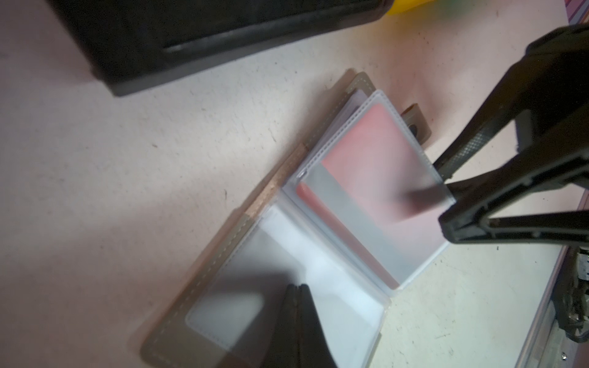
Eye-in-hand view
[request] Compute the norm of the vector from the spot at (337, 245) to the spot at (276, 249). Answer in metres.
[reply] Just about 0.035 m.
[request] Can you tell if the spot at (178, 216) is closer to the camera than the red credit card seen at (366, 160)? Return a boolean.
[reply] True
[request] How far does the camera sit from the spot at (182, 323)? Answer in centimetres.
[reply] Maybe 8.0 cm.
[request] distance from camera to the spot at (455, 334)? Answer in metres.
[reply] Around 0.167 m.
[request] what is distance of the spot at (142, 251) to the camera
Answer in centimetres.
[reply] About 7.5 cm.
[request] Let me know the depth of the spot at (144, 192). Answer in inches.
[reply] 3.0 in, roughly.
